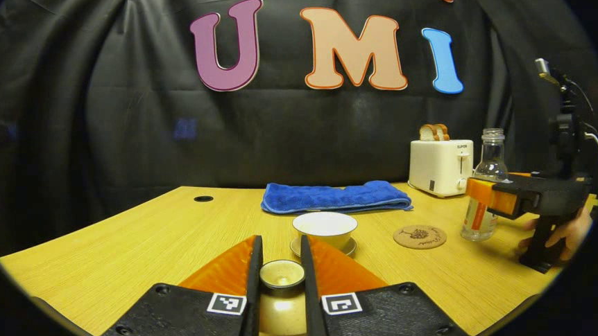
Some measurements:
Give me the range from the camera to pixel (451, 164). Answer in mm.
452
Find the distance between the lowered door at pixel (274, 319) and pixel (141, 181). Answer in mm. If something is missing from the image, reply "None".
None
How far does the worktop at pixel (130, 247) lie from the point of view of this shot? Answer in mm. If something is missing from the image, reply "None".
242
